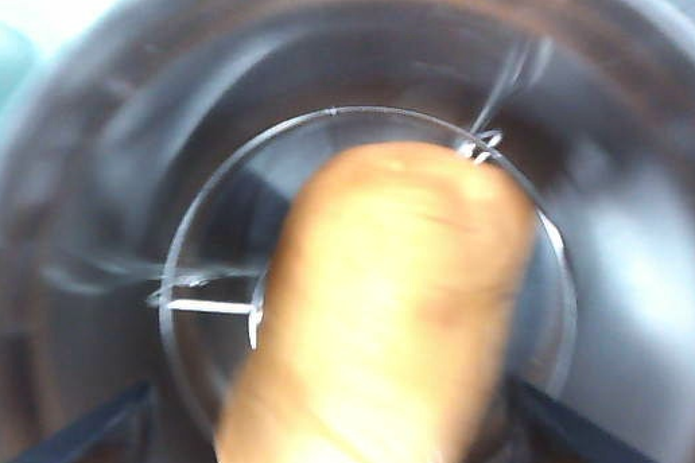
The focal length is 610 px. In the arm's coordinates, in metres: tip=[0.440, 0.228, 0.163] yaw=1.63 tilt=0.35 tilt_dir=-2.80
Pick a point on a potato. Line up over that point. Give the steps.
Potato: pixel (380, 346)
Going straight down, the gripper lands at: (335, 400)
Error right in the image ≈ 0.009 m
Error up in the image ≈ 0.013 m
Image right, in the arm's axes = (cos(yaw), sin(yaw)) = (cos(1.63), sin(1.63)) = (-0.059, 0.998)
Image up, in the arm's axes = (-sin(yaw), cos(yaw)) = (-0.998, -0.059)
Move = error right × image right + error up × image up = 0.009 × (-0.059, 0.998) + 0.013 × (-0.998, -0.059) = (-0.014, 0.008) m
Goal = tip + move = (0.440, 0.228) + (-0.014, 0.008) = (0.426, 0.236) m
Length of the move = √((-0.014)² + 0.008²) = 0.016 m
Lined up to begin with (within 0.02 m)? 0.016 < 0.02, so yes
